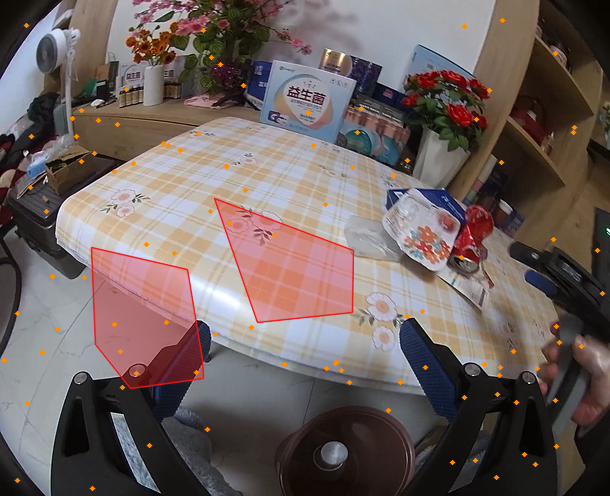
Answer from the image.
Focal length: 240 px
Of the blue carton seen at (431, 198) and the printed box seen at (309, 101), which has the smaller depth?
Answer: blue carton
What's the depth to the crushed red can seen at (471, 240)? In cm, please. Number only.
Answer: 27
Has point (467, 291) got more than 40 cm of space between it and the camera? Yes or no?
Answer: No
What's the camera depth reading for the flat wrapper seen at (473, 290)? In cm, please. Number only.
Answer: 29
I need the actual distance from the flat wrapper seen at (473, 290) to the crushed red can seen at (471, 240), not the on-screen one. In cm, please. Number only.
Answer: 8
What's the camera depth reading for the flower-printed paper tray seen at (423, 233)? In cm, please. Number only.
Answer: 30
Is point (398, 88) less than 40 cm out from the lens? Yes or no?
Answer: No
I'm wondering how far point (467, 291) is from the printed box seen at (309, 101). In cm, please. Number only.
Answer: 68
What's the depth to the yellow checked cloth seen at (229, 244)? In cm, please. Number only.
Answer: 25
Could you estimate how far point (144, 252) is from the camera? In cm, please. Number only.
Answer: 20
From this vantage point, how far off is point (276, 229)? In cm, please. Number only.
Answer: 28
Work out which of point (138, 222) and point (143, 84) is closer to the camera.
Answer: point (138, 222)
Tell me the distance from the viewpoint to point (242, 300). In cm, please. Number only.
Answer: 20
